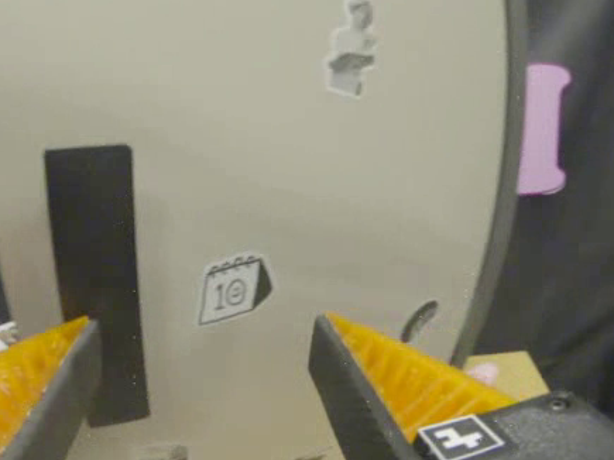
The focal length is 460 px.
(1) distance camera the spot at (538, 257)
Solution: 92.5 centimetres
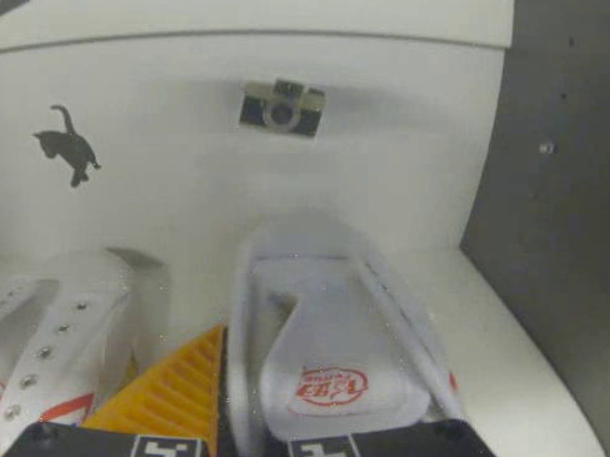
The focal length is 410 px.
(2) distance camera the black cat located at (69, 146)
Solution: 19.4 centimetres
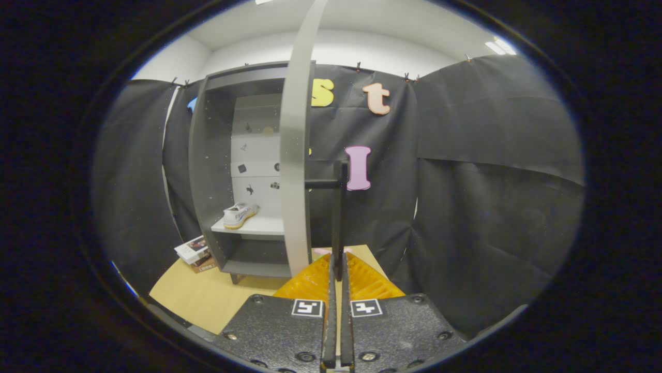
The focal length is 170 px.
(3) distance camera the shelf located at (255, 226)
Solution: 53.9 centimetres
